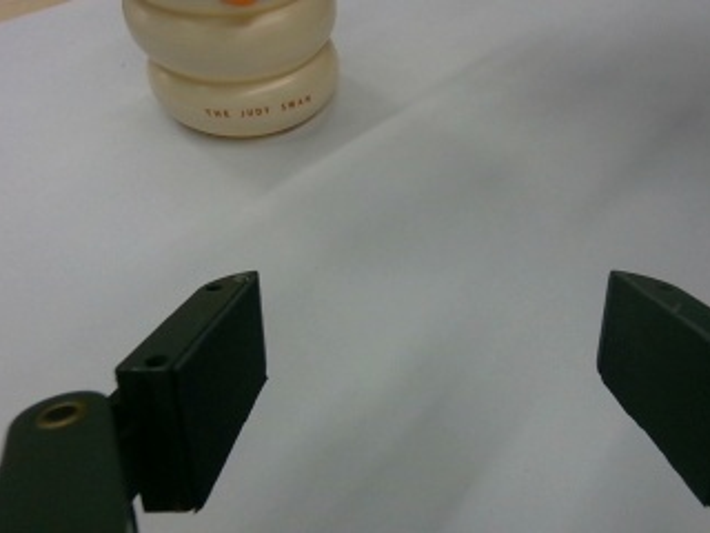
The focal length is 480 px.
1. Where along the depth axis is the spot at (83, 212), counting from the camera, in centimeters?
23.3
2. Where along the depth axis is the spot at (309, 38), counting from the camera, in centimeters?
23.4
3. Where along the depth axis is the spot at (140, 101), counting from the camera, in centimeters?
28.8
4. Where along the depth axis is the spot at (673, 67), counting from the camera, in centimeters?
31.3
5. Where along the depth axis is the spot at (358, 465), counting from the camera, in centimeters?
16.0
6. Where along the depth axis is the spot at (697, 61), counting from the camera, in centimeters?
31.9
